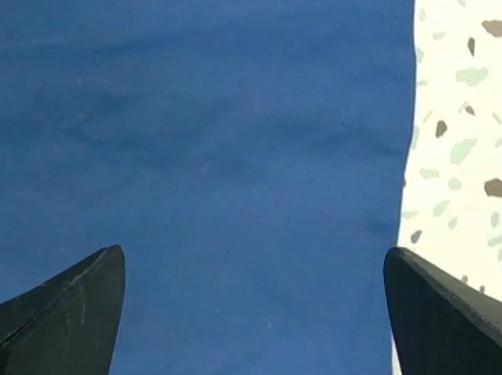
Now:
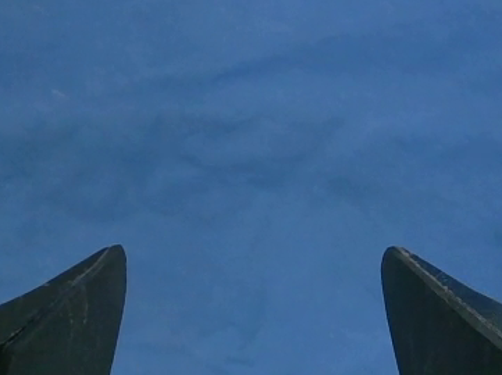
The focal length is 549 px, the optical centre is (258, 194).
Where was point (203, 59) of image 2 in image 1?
[94, 33]
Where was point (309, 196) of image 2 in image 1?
[195, 176]
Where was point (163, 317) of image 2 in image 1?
hidden
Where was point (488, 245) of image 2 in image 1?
[363, 230]
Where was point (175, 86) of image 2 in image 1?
[64, 58]
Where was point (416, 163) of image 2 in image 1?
[298, 148]
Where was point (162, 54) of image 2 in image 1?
[51, 25]
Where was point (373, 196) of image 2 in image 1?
[257, 179]
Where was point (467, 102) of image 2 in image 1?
[345, 93]
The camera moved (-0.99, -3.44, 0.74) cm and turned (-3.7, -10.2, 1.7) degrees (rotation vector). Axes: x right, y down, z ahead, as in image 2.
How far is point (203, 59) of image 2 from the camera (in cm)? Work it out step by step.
In image 1: (94, 33)
Lens distortion: small
Without the rotation = (94, 33) rotated by (3.7, 10.2, -1.7) degrees = (189, 4)
Shift in y = 4 − 59 = -55 px
Pixels from centre = 4 − 194 = -190 px
Depth = (focal length × move down − pixels from centre × move ahead) ÷ shift = (549 × (-3.44) − (-190) × 0.74) ÷ (-55) = (-1888.56 − (-140.6)) ÷ (-55) = -1747.96 ÷ (-55) = 31.8 cm
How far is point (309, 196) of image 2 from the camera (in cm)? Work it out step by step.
In image 1: (195, 176)
Lens distortion: small
Without the rotation = (195, 176) rotated by (3.7, 10.2, -1.7) degrees = (292, 141)
Shift in y = 141 − 196 = -55 px
Pixels from centre = 141 − 194 = -53 px
Depth = (focal length × move down − pixels from centre × move ahead) ÷ shift = (549 × (-3.44) − (-53) × 0.74) ÷ (-55) = (-1888.56 − (-39.22)) ÷ (-55) = -1849.34 ÷ (-55) = 33.6 cm
